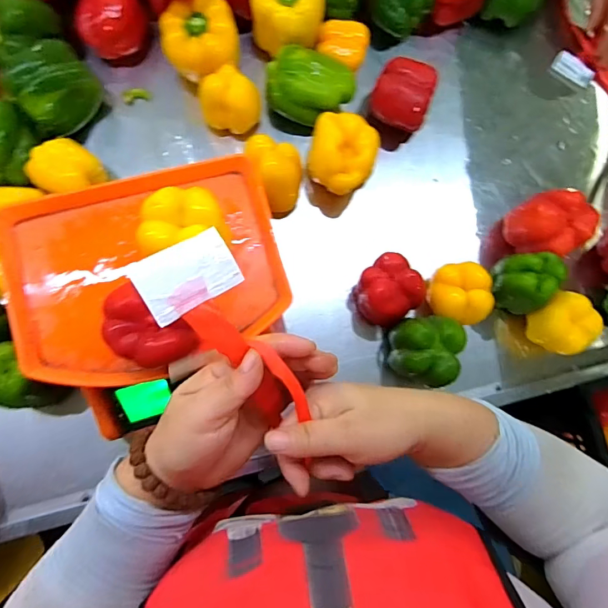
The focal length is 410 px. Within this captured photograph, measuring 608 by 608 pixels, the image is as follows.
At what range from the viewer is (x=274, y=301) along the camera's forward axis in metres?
0.473

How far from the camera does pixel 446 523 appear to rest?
295mm

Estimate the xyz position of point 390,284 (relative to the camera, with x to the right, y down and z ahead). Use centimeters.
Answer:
(11.0, -2.5, 52.5)

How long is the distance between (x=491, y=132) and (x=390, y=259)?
1.051ft

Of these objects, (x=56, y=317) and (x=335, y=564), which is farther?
(x=56, y=317)

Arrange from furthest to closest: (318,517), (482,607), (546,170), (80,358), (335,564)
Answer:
(546,170) > (80,358) > (318,517) > (335,564) > (482,607)

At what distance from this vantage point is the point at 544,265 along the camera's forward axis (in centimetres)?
53.6

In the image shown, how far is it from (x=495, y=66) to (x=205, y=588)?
0.786m

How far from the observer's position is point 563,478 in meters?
0.319

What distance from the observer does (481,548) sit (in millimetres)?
273

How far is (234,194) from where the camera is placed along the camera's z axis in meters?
0.489

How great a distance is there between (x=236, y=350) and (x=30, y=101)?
0.481 meters

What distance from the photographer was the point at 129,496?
0.279 metres

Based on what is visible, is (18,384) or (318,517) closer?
(318,517)

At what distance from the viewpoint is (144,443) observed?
0.289m

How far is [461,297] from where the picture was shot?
0.536m

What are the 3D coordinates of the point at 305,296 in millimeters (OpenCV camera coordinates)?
(2, -12, 695)

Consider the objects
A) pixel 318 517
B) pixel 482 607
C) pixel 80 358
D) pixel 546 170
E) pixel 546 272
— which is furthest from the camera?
pixel 546 170

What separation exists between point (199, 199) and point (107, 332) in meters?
0.153

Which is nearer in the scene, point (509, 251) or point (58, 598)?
point (58, 598)

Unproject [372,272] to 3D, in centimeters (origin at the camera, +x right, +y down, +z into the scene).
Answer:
(9.0, -4.1, 54.0)

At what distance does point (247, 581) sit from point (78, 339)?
1.026 feet

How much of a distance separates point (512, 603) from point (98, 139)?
2.277ft
